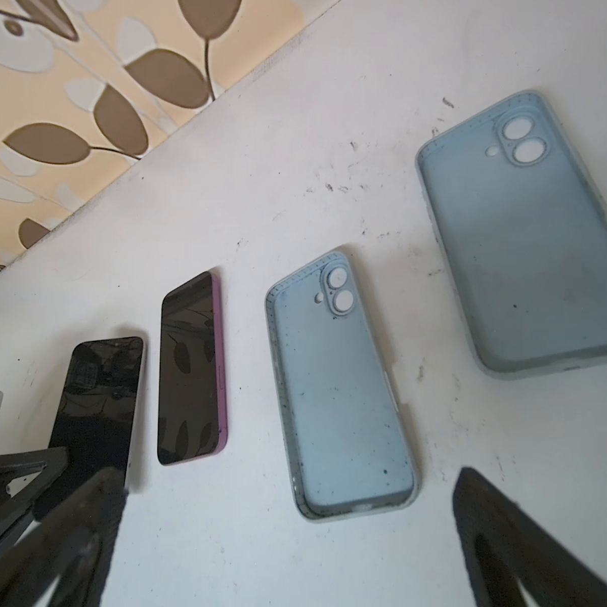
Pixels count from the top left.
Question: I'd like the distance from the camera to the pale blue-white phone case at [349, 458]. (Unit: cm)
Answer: Close to 19.8 centimetres.

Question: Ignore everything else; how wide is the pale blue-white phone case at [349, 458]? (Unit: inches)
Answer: I'd say 2.9 inches.

